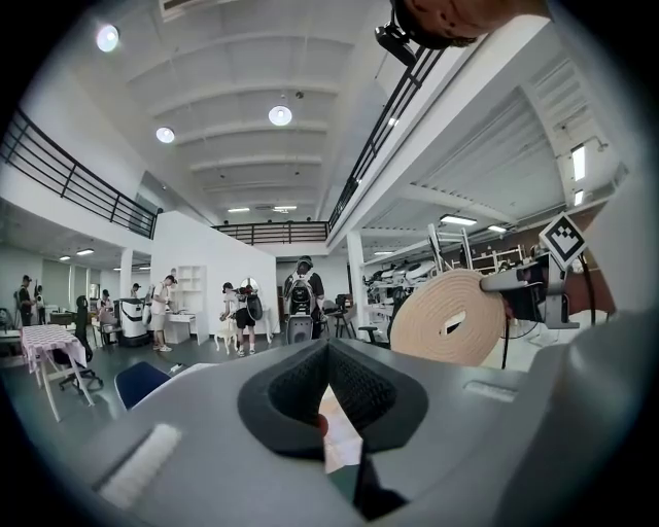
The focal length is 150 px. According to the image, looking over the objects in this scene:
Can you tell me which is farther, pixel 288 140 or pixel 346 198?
pixel 288 140

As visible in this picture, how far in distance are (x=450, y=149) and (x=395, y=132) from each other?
2.484ft

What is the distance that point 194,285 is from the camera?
3178 mm

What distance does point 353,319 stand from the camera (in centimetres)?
331.5

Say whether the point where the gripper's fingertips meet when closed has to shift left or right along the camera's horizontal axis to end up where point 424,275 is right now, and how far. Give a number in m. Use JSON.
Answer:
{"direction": "right", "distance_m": 1.128}

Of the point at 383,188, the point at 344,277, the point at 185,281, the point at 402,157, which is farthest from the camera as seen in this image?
the point at 344,277

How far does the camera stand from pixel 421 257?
260.8cm

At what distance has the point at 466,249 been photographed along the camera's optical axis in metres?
1.439

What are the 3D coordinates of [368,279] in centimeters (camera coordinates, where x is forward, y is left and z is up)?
(312.2, -78.2, -34.5)

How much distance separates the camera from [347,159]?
16.688 feet

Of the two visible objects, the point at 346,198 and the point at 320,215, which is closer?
the point at 346,198

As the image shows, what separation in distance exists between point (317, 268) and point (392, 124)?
5621 millimetres

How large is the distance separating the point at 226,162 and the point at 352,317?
7074 mm

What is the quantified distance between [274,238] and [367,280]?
3.954 meters

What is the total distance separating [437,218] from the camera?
352.8 centimetres

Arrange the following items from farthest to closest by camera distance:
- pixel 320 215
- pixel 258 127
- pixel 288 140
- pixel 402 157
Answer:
pixel 320 215, pixel 288 140, pixel 258 127, pixel 402 157

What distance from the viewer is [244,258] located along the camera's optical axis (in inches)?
146.96

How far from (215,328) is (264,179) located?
6230mm

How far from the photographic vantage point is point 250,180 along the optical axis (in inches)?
241.20

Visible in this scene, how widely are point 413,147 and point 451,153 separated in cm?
73.2

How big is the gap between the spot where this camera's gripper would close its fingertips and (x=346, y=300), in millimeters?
6799

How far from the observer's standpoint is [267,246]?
5.326 metres

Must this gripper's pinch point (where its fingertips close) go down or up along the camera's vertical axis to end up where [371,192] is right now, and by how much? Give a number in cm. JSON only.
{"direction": "up", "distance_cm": 115.5}

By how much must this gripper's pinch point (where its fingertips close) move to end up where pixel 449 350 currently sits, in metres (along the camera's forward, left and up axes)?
(0.097, -0.196, -0.097)

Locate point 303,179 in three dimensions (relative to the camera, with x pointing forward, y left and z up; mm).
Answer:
(6706, 1244, 3887)

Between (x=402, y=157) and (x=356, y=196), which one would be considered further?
(x=356, y=196)

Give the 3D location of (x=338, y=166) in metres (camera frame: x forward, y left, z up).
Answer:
(4.796, -0.283, 3.290)
